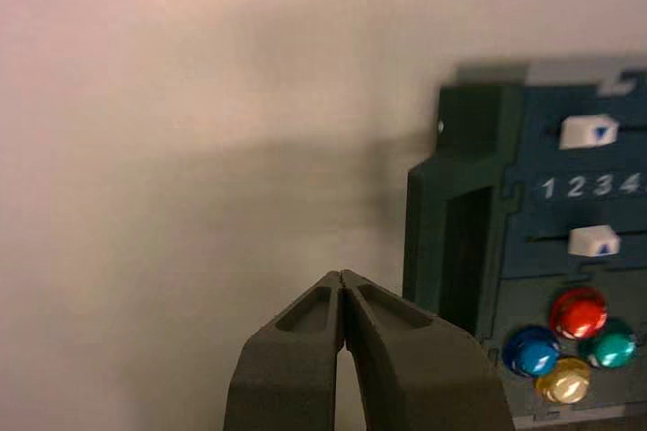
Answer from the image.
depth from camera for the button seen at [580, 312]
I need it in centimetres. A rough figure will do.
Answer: 22 cm.
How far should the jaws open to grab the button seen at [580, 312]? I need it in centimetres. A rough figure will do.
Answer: 3 cm.
